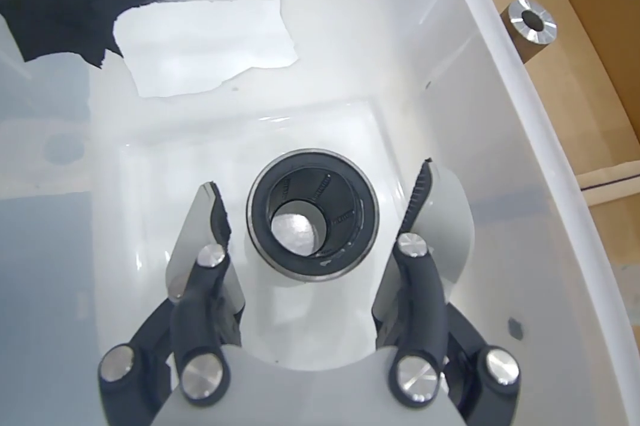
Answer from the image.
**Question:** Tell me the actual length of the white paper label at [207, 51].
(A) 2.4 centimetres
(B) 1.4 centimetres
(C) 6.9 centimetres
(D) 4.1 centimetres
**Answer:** C

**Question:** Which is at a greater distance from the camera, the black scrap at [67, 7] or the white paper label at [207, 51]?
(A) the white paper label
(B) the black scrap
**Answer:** A

